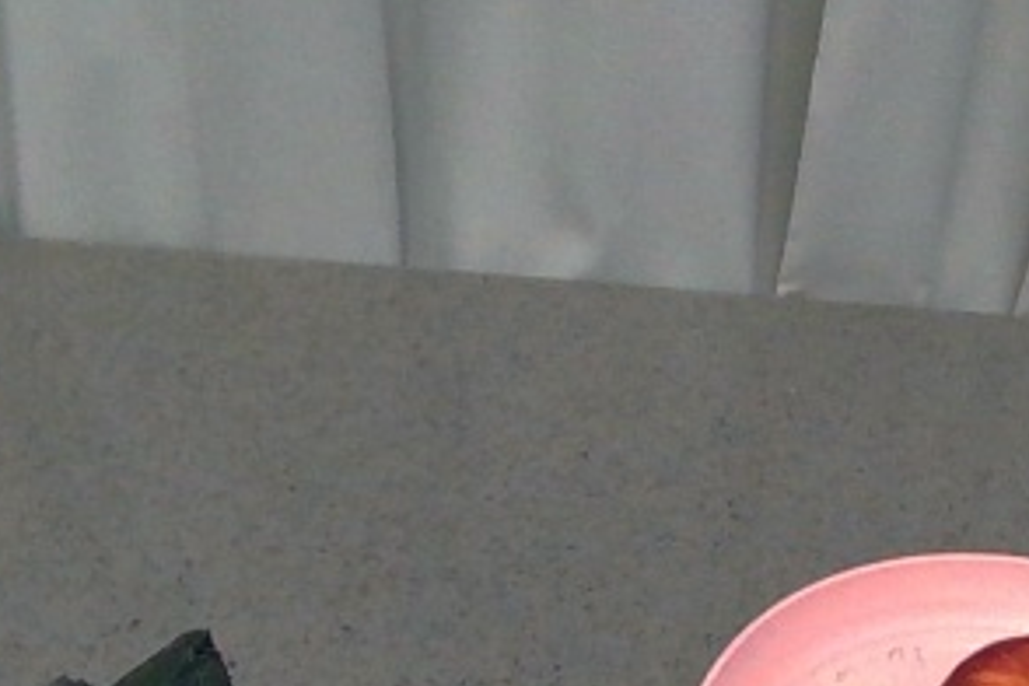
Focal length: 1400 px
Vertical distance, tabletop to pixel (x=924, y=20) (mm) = 156
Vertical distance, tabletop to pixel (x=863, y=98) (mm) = 116
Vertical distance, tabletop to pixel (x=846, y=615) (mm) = 23
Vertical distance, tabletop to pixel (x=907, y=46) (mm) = 143
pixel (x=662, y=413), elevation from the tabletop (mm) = 0
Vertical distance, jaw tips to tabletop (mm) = 275
